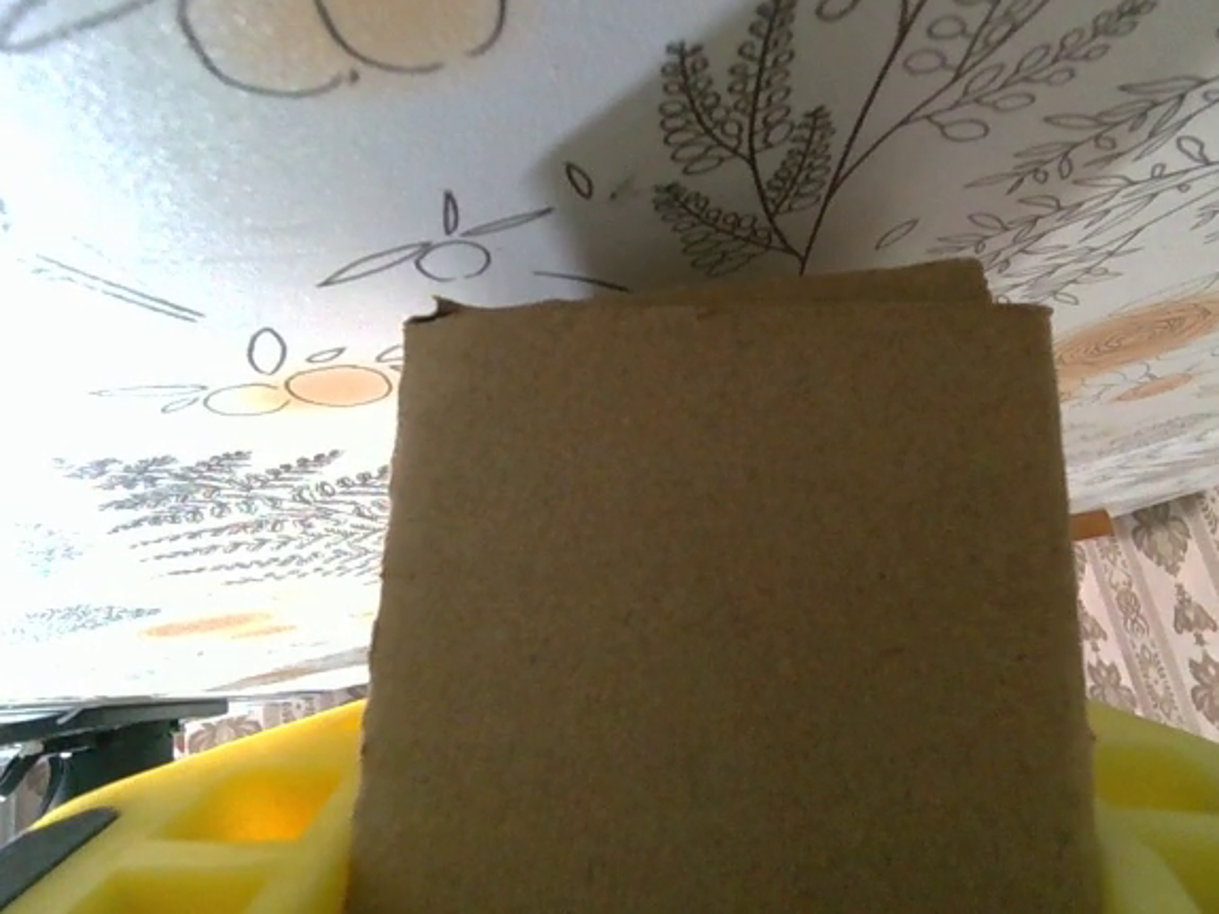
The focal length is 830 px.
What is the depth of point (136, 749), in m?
0.510
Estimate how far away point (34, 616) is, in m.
0.179
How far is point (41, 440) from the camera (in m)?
0.090
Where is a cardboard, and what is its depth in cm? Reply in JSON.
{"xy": [728, 643], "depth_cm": 5.6}
